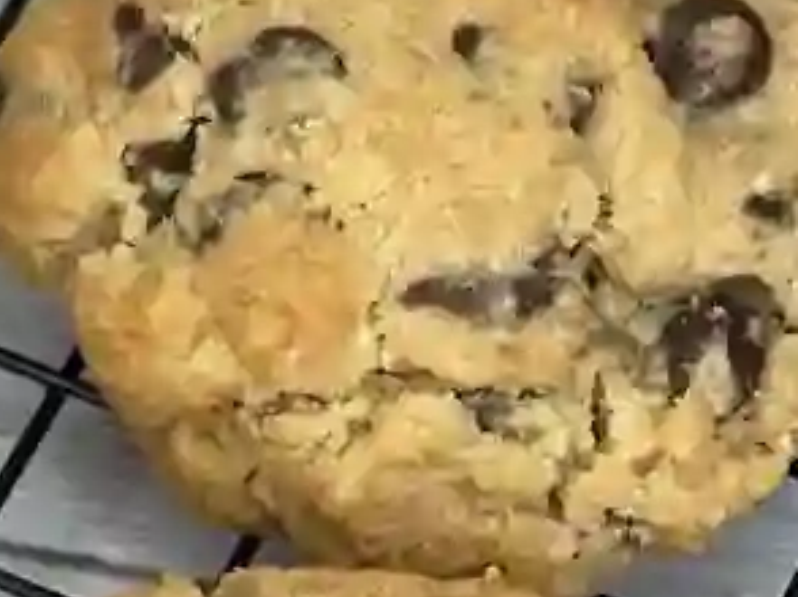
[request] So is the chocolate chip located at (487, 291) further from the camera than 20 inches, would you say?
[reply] No
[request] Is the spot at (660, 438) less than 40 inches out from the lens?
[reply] Yes
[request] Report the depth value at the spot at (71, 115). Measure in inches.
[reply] 16.8
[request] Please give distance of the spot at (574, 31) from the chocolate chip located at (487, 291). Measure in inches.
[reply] 0.9
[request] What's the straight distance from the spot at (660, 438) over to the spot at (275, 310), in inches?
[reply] 1.3
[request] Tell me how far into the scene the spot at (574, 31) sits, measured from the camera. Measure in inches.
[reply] 16.5
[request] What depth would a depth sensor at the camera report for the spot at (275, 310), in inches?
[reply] 16.3
